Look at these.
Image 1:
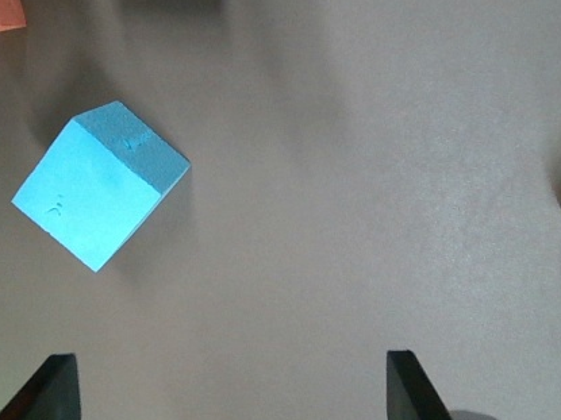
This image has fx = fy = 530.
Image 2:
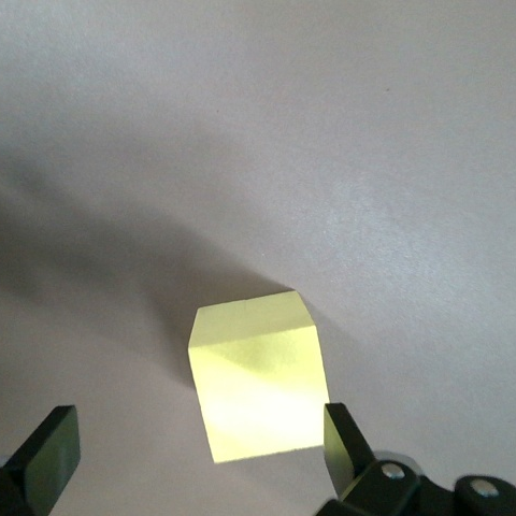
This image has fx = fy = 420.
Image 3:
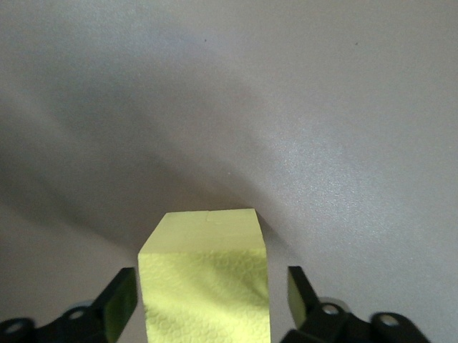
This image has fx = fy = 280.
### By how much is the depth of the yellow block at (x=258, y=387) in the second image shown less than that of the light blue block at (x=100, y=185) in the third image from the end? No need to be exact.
66 mm.

